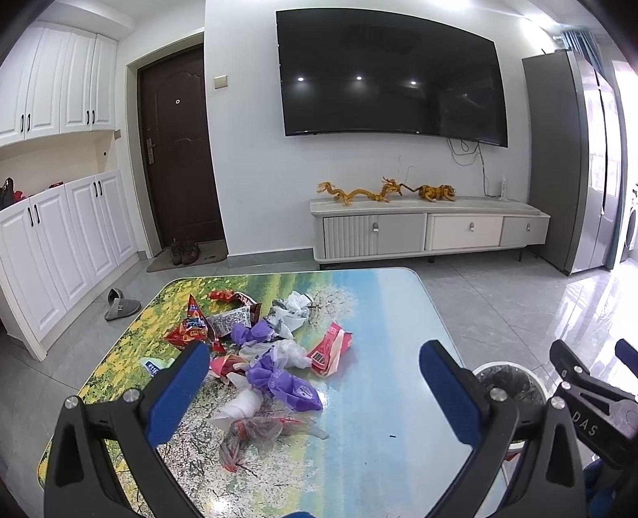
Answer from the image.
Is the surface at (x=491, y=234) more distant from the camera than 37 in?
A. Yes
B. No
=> A.
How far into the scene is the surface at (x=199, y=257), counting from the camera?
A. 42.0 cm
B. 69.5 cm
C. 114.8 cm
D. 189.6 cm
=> D.
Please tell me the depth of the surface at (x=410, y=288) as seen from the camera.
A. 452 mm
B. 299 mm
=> A.
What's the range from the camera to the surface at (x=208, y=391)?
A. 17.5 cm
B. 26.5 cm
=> B.
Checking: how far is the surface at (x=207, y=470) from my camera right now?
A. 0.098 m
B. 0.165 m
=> B.
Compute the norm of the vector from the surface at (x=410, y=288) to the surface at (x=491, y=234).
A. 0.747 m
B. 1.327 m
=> B.
